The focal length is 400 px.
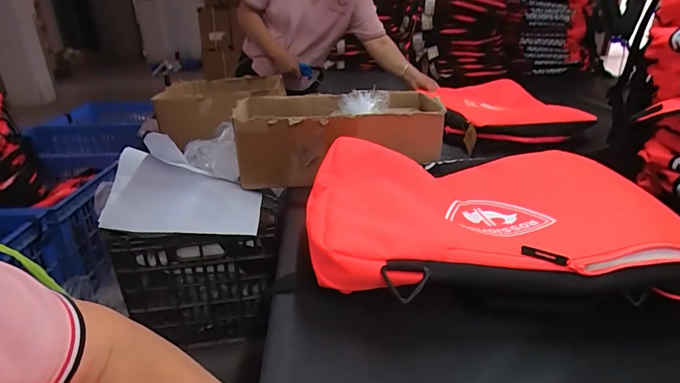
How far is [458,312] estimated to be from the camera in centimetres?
43.2

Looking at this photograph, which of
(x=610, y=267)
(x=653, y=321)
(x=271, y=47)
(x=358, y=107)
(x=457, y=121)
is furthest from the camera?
(x=271, y=47)

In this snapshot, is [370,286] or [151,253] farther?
[151,253]

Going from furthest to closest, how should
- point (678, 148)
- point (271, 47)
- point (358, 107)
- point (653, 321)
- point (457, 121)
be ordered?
1. point (271, 47)
2. point (457, 121)
3. point (358, 107)
4. point (678, 148)
5. point (653, 321)

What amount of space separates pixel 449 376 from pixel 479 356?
0.038 meters

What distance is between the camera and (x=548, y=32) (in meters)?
2.162

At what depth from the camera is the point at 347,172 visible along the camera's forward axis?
64.2 centimetres

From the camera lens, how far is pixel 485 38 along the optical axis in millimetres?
2057

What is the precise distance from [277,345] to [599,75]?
2251 millimetres

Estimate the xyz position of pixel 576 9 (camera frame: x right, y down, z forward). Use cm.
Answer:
(122.8, -94.5, 207.6)

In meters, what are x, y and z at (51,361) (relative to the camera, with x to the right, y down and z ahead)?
(-0.170, 0.100, 0.236)

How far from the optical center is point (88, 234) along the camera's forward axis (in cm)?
155.8

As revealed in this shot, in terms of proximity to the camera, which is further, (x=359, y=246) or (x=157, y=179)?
(x=157, y=179)

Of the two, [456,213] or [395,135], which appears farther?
[395,135]

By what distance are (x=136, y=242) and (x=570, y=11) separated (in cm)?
234.8

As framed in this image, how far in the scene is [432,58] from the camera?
1966 millimetres

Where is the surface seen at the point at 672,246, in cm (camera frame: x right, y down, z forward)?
(35.7, 6.0, 43.1)

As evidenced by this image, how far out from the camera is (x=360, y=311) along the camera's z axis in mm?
455

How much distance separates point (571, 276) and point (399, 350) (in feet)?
0.656

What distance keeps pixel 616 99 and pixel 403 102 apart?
0.424m

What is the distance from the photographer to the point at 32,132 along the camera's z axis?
2316 mm

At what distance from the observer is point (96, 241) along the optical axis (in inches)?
63.62

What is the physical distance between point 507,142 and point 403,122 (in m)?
0.365
